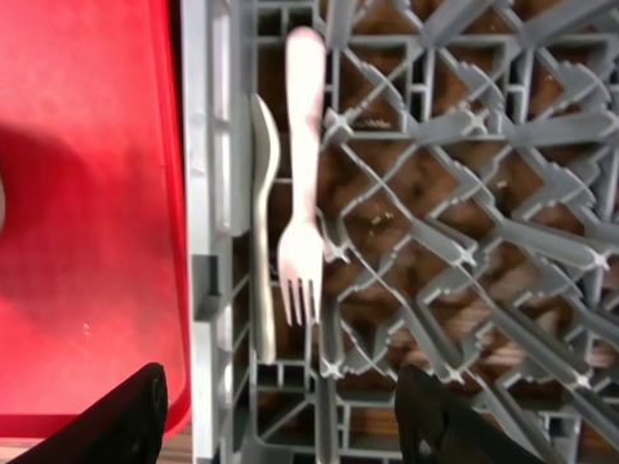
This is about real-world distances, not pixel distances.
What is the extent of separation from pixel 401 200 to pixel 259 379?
145 mm

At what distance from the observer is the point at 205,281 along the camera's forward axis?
0.599ft

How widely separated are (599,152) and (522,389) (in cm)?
15.1

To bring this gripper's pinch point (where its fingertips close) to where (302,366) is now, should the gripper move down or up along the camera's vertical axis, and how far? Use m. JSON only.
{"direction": "down", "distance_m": 0.052}

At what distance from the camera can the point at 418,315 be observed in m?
0.252

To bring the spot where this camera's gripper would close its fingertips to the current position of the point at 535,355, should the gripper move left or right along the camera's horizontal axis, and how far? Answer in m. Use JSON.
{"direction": "right", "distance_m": 0.114}

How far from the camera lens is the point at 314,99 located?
22.2 centimetres

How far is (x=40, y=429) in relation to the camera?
0.288 m

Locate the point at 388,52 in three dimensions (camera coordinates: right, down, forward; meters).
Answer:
(0.045, -0.102, 0.240)

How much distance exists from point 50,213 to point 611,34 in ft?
1.139

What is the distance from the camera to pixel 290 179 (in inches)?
9.15

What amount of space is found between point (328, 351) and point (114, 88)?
204mm

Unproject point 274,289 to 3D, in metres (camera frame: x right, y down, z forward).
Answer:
(-0.022, 0.036, 0.261)

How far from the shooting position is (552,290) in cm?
24.0

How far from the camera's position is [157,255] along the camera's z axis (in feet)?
0.890

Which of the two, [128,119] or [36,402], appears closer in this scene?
[128,119]

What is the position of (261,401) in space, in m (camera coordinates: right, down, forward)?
(-0.032, 0.112, 0.273)

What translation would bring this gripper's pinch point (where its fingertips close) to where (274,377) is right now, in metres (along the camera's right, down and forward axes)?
(-0.017, 0.059, 0.175)

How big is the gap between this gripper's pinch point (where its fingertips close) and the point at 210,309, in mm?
91

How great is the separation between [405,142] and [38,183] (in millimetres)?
237

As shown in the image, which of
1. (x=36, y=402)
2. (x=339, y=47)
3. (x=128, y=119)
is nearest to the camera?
(x=339, y=47)

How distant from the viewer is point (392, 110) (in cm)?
24.3

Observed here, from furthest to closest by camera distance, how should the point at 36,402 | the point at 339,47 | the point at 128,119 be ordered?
the point at 36,402
the point at 128,119
the point at 339,47

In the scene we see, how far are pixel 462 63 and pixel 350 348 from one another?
0.178 m

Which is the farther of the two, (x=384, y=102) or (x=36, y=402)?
(x=36, y=402)

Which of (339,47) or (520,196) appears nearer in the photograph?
(339,47)

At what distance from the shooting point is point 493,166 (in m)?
0.235
